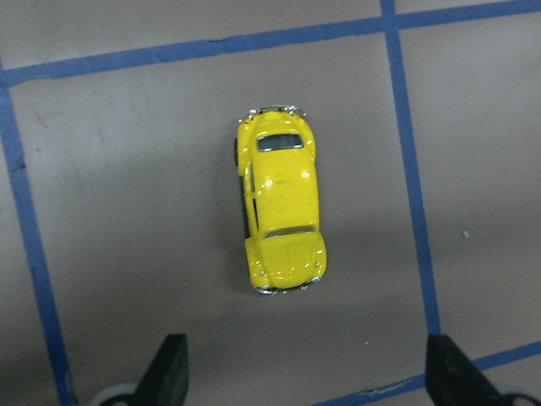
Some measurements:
Checking: how far is pixel (301, 314) from pixel (317, 310)? Answer in cm. 1.1 cm
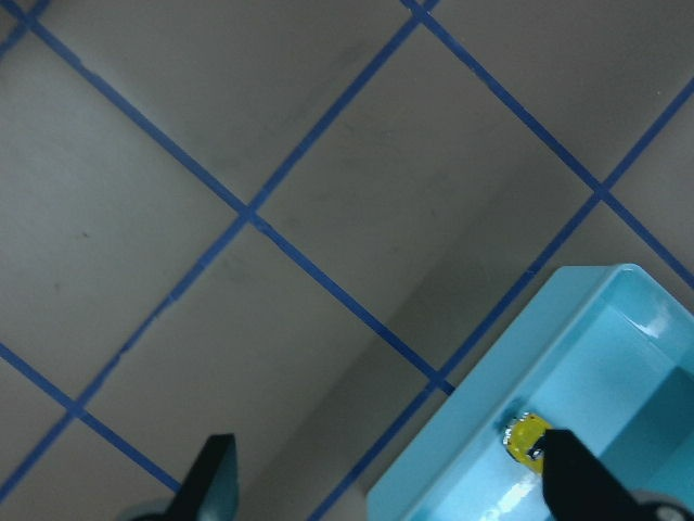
Checking: how far is pixel (311, 499) from pixel (205, 275)? Answer in cm. 23.9 cm
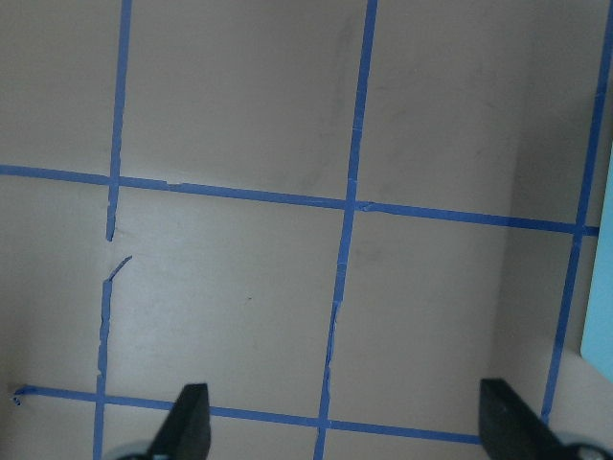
Checking: how far is pixel (210, 130) from pixel (238, 247)? Answer in cm. 12.4 cm
